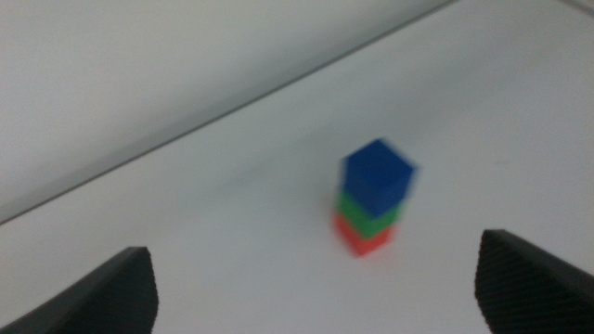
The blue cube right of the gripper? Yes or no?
yes
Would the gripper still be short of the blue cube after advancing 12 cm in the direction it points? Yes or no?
yes
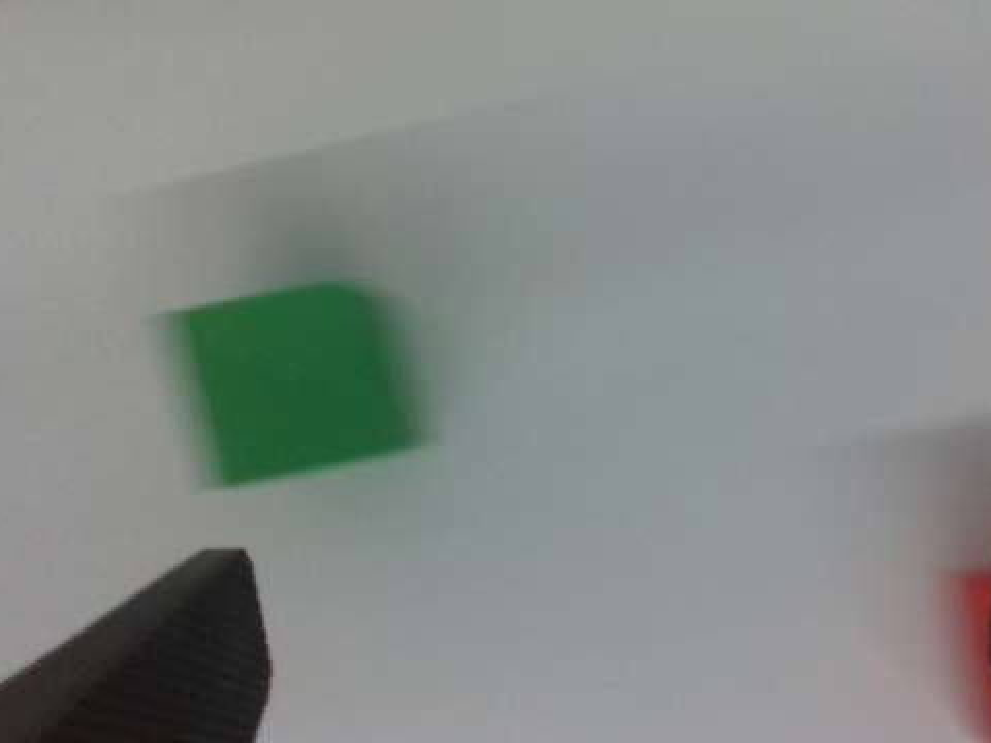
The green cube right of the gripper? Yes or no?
no
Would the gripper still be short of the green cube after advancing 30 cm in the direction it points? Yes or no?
no
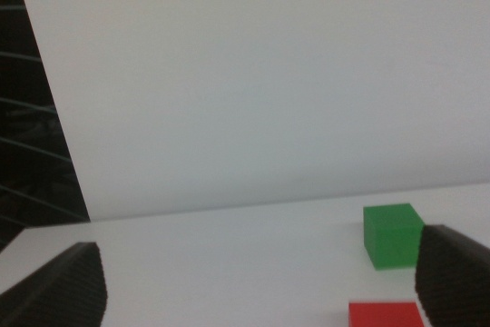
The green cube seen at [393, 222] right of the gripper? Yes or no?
yes
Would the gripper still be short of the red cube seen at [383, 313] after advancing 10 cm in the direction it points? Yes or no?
yes
